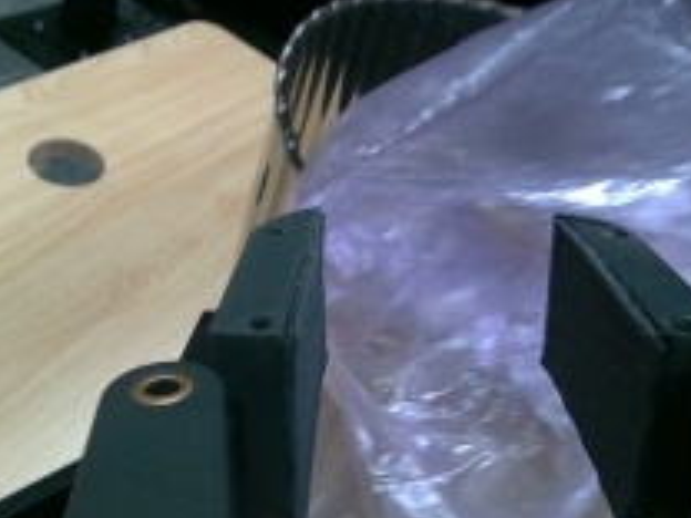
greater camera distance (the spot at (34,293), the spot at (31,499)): The spot at (34,293)
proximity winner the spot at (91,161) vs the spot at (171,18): The spot at (91,161)
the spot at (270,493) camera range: 7.5 centimeters
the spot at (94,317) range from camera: 41.9 centimeters
